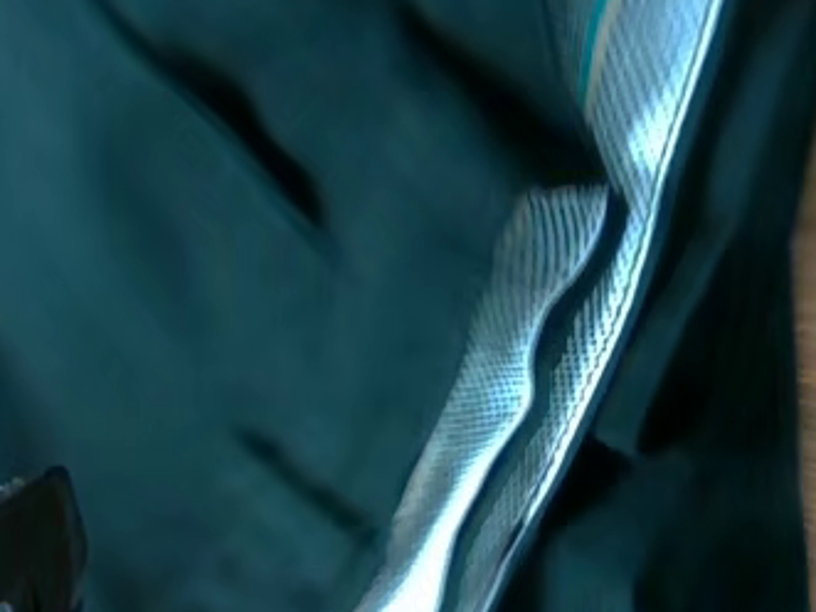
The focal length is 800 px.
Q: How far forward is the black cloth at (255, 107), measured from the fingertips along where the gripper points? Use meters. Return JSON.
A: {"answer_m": 0.142}
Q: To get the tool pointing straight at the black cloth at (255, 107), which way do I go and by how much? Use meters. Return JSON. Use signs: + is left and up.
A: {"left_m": 0.063, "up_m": 0.007}
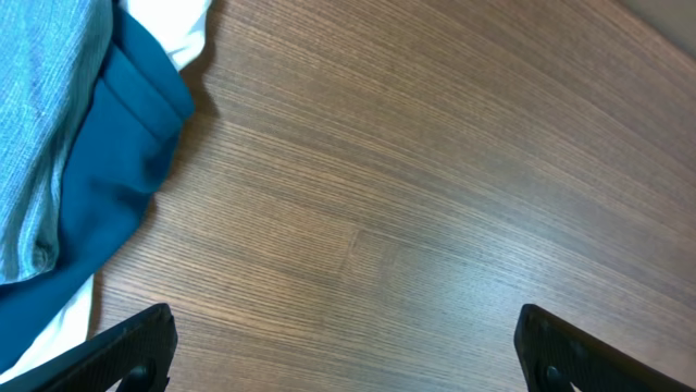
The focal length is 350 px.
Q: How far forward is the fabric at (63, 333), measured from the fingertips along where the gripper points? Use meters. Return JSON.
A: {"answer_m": 0.086}
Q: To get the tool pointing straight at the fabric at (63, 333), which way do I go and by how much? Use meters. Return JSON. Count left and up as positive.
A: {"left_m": 0.176, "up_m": -0.100}
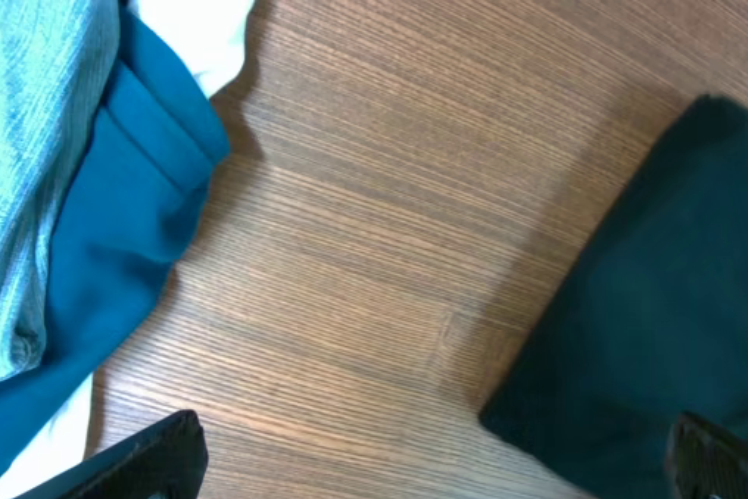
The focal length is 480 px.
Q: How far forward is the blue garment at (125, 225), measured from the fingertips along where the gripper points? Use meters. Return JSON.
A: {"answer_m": 0.107}
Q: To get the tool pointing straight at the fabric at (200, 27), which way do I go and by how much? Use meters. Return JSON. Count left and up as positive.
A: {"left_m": 0.106, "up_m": 0.075}
